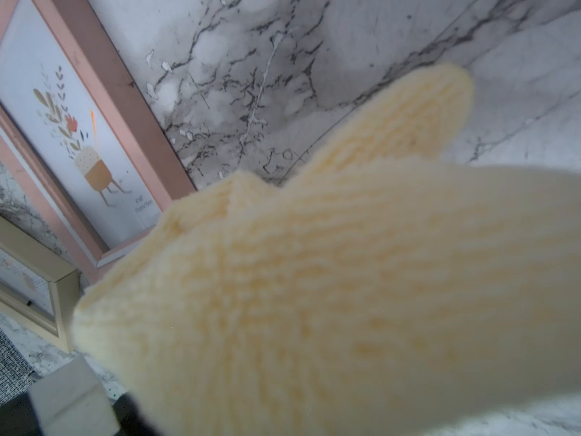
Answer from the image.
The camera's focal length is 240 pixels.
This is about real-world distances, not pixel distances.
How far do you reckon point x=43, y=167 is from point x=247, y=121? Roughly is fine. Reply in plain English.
About 19 centimetres, straight-line.

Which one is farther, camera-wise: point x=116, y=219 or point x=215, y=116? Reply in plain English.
Point x=116, y=219 is deeper.

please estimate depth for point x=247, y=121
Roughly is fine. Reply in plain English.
I'd estimate 14 centimetres.

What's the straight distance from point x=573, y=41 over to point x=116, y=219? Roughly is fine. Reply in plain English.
Somewhere around 27 centimetres.

